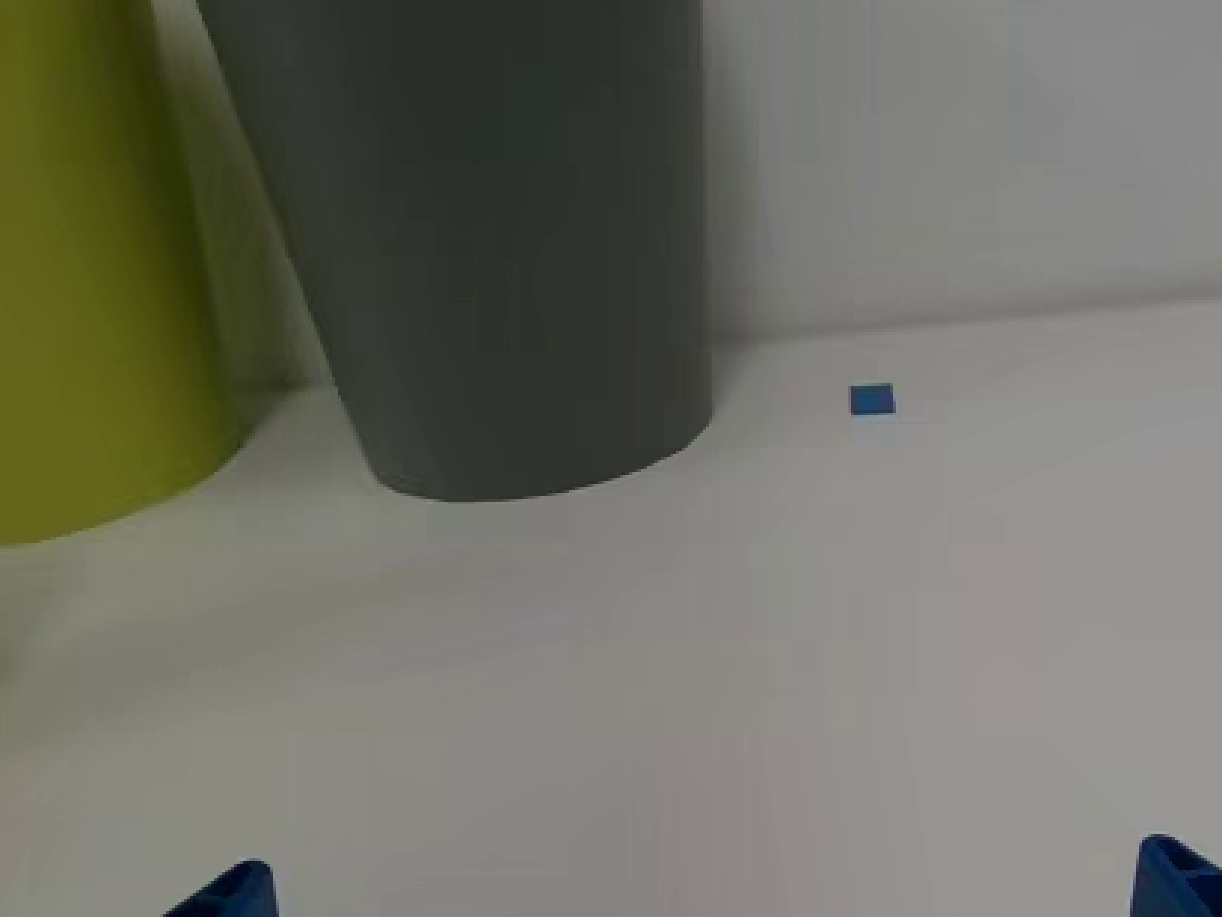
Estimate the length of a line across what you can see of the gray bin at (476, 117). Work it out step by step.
Actual size ~ 16.2 cm
Edges: (266, 180), (700, 139)
Size in pixels = sqrt((700 - 266)**2 + (180 - 139)**2) = 436 px
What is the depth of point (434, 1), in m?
0.37
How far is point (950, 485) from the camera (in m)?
0.43
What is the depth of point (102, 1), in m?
0.43
